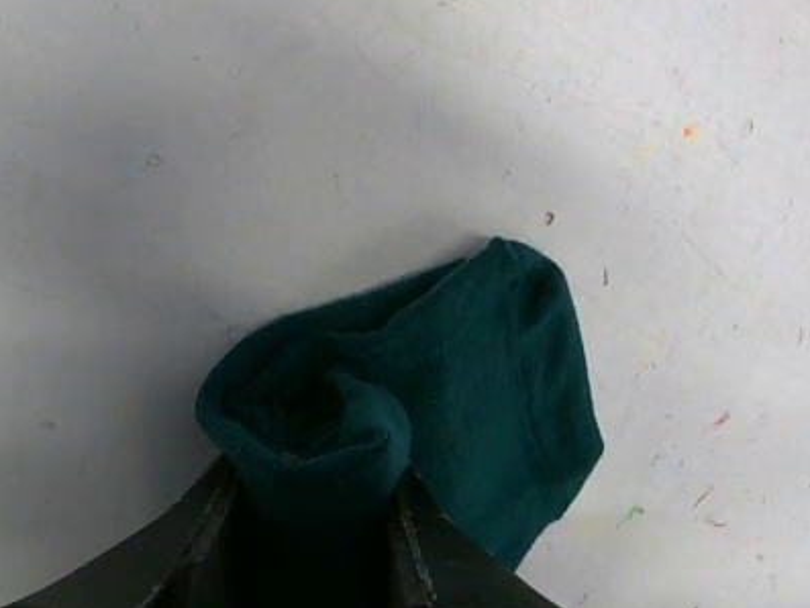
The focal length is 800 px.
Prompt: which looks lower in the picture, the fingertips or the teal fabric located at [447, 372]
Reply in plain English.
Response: In the picture, the fingertips appear lower than the teal fabric located at [447, 372].

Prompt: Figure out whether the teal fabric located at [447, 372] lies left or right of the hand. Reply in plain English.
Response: For alignment with the teal fabric located at [447, 372], the direction of travel is right.

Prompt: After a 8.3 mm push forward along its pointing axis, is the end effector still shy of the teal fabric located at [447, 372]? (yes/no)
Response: Yes

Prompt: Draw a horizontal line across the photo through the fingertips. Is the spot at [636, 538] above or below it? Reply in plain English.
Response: The spot at [636, 538] appears below the fingertips in the photo.

